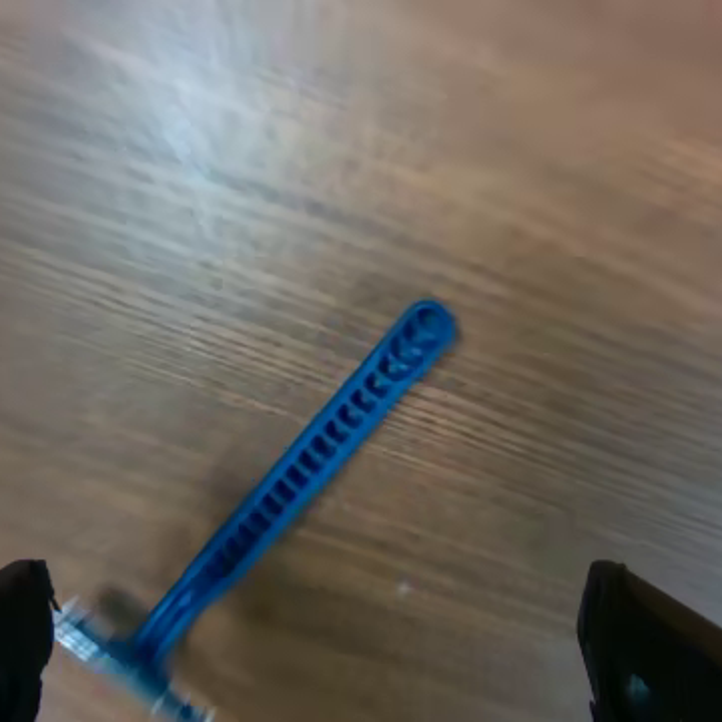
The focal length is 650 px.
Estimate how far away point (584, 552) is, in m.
0.148
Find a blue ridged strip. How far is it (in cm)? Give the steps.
Location: (420, 339)
Edges: (273, 468), (309, 500)
Apparent size = sqrt((309 - 273)**2 + (500 - 468)**2) = 48 px
Physical size ~ 1.1 cm
Distance = focal length * physical size / apparent size = 650 * 1.1 / 48 = 14.9 cm
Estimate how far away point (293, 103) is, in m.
0.135
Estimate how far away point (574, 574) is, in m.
0.149
